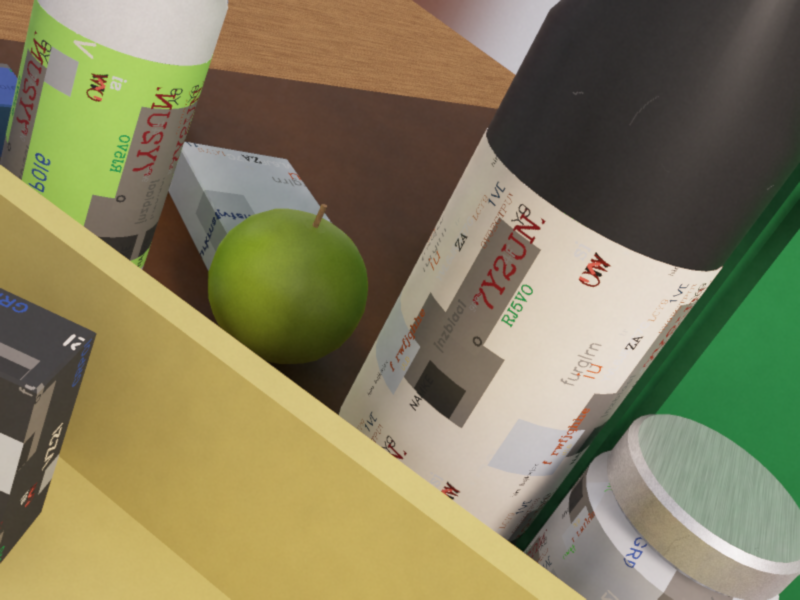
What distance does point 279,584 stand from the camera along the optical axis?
0.783 feet

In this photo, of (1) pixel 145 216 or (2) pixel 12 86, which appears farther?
(2) pixel 12 86

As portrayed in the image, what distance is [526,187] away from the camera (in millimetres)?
208

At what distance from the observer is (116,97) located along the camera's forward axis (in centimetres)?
28.1

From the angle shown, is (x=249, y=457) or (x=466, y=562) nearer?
(x=466, y=562)

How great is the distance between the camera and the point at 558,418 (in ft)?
0.756

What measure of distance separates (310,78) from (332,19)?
1.148 meters

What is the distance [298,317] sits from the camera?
1.058 ft

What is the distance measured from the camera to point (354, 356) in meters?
0.388

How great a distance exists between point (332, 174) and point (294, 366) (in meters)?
0.218

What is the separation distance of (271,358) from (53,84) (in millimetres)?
130

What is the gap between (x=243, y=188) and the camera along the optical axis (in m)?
0.419

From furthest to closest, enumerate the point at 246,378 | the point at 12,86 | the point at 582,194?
the point at 12,86 > the point at 246,378 > the point at 582,194

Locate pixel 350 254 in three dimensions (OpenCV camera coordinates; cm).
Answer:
(-2.0, -1.9, 34.0)

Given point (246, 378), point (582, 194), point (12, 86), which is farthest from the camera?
point (12, 86)

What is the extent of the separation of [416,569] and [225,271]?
0.517 ft

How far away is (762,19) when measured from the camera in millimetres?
183

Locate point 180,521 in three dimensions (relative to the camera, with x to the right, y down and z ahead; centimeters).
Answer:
(-6.6, 6.7, 24.9)

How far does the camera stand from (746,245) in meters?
0.253

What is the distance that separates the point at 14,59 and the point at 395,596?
414 millimetres

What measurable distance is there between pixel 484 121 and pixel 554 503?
562 millimetres

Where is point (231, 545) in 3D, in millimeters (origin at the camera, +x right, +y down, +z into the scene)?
(-50, 72, 243)
